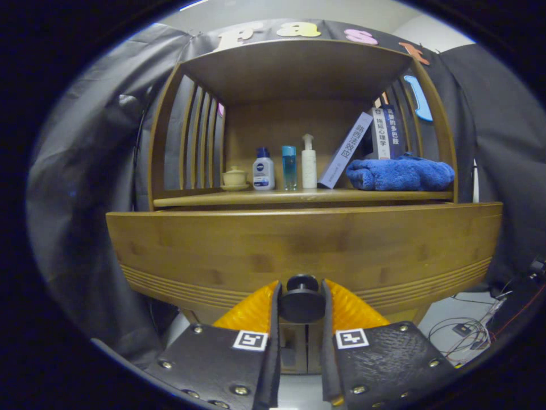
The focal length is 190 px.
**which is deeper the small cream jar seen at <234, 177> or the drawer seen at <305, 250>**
small cream jar

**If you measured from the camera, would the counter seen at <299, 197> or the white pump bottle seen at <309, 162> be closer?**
counter

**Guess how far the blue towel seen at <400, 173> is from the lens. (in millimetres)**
240

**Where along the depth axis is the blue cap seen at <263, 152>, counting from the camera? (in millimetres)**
524

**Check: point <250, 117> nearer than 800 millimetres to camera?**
Yes

